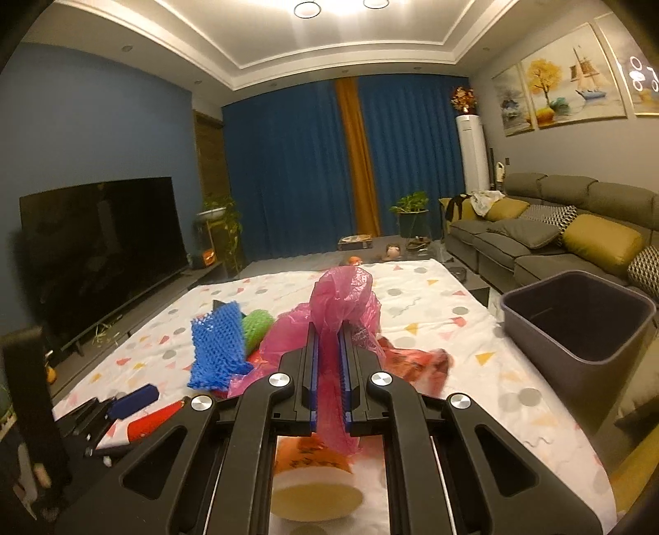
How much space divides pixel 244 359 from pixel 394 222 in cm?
326.5

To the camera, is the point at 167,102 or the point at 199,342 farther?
the point at 167,102

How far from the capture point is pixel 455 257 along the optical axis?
8.077ft

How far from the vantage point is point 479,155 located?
257.9 centimetres

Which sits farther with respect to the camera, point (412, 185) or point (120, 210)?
point (412, 185)

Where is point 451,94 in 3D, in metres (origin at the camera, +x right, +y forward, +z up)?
(1.717, 2.628, 2.439)

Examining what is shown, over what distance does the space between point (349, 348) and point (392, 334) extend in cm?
31.6

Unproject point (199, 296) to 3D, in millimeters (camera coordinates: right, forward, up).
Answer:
(-385, 691, -82)

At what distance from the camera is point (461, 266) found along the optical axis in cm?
114.4

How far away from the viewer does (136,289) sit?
139.9cm

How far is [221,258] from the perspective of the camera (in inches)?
94.29

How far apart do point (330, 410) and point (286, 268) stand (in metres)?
3.00

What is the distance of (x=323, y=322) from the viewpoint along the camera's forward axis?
116 mm

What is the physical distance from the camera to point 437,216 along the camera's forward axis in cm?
320.5

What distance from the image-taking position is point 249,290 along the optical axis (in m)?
0.68

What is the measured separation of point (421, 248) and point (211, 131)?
3206 mm

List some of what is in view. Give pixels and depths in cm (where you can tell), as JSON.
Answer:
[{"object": "TV", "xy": [103, 247]}, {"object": "orange-and-white cup", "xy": [313, 469]}, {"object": "sofa", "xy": [556, 230]}, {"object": "pink plastic bag", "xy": [342, 296], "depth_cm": 11.6}, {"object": "grey bin", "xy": [576, 325]}]

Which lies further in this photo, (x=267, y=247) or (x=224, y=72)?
(x=267, y=247)
